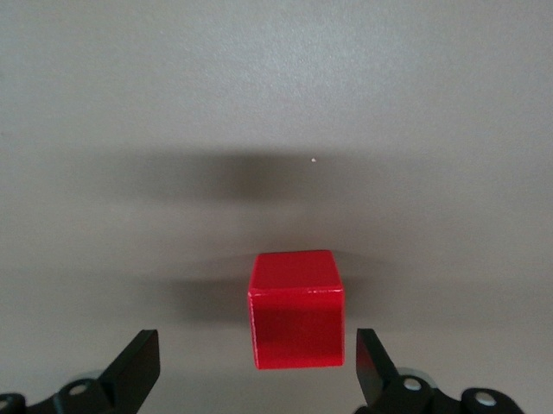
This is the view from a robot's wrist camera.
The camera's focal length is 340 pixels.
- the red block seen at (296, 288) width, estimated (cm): 4.8
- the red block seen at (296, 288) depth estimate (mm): 173
